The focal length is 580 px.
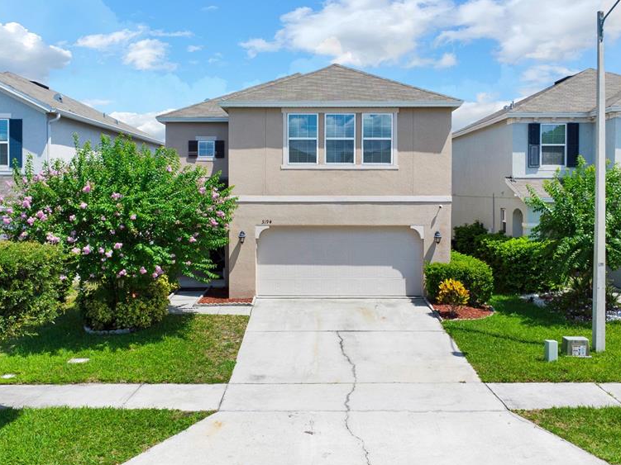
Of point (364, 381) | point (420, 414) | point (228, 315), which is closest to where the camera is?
point (420, 414)

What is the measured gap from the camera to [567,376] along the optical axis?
32.9 feet

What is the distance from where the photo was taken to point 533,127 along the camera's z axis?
63.5 ft

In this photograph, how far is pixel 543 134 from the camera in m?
19.4

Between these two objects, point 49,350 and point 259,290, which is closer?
point 49,350

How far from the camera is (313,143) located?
16591mm

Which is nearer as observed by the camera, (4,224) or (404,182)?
(4,224)

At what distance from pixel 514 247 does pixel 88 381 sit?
12.2 metres

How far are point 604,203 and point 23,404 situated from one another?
1106cm

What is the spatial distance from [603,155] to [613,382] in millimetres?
4242

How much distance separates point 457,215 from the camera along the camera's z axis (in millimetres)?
26786

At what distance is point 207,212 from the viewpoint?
1274 centimetres

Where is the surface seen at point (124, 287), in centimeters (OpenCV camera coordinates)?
(-422, 126, 1309)

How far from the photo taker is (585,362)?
10722 mm

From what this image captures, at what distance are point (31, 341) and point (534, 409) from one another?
31.8 ft

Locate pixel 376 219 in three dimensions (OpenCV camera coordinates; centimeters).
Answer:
(189, -38, 1665)

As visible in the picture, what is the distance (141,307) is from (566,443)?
8.92 meters

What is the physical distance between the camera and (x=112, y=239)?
1154 cm

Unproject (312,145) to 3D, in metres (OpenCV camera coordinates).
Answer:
(0.04, -2.48, 16.60)

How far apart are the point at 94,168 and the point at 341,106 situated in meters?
7.25

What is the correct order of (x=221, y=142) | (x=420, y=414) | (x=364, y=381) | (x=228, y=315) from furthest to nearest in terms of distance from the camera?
1. (x=221, y=142)
2. (x=228, y=315)
3. (x=364, y=381)
4. (x=420, y=414)

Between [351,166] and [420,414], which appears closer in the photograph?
[420,414]

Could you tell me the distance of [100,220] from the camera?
11.3 metres
